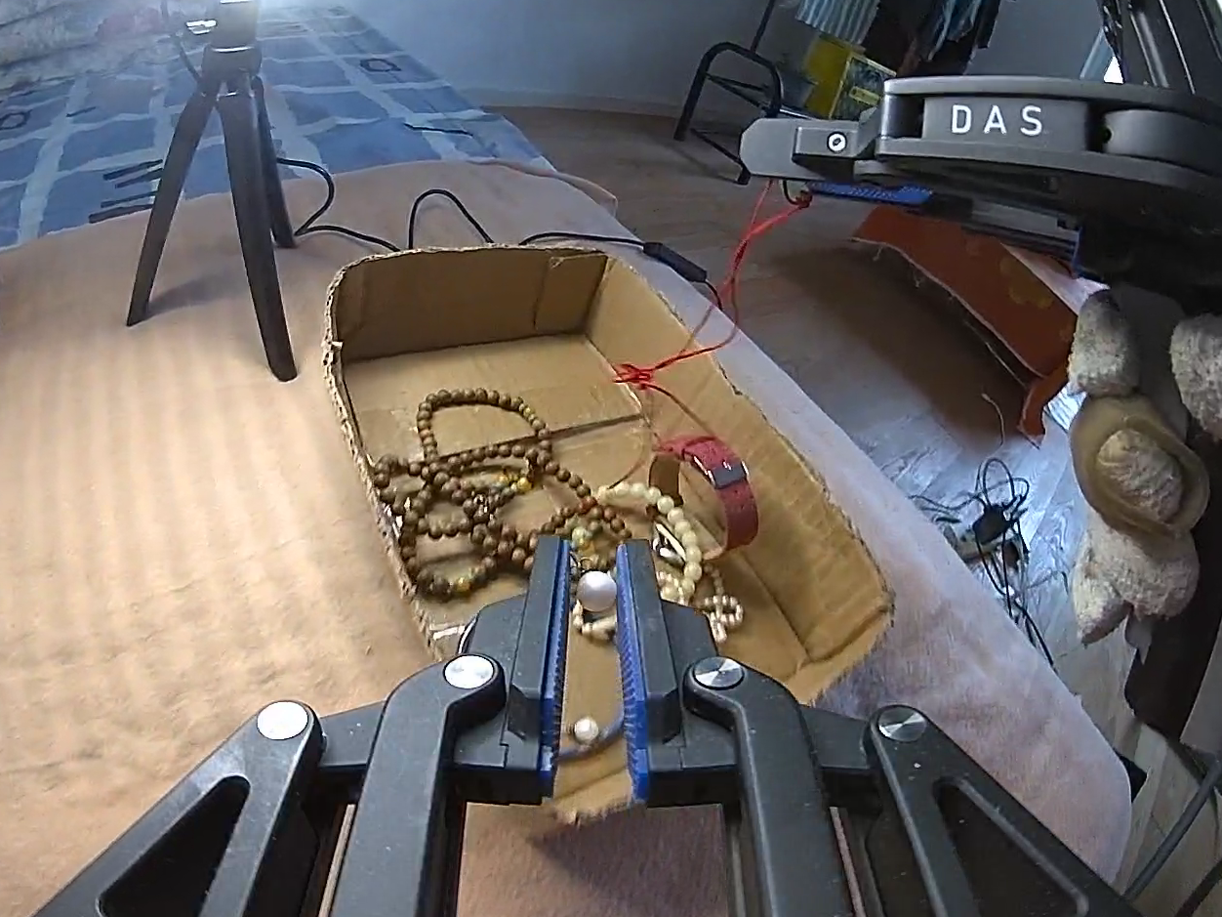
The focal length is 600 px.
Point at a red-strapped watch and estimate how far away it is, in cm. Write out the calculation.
Pixel: (707, 453)
Edge pixels: (667, 441), (756, 530)
Span in the image = √((756 − 667)² + (530 − 441)²) = 126 px
True span ≈ 5.5 cm
Distance from the camera = focal length × true span ÷ span in the image = 600 × 5.5 ÷ 126 = 26.2 cm
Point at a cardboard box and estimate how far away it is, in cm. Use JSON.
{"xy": [544, 325], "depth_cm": 36.4}
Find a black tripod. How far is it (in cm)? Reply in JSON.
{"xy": [229, 88], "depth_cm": 23.1}
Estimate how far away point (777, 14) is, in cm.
152.3
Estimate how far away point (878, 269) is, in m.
1.533
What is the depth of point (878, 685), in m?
0.254
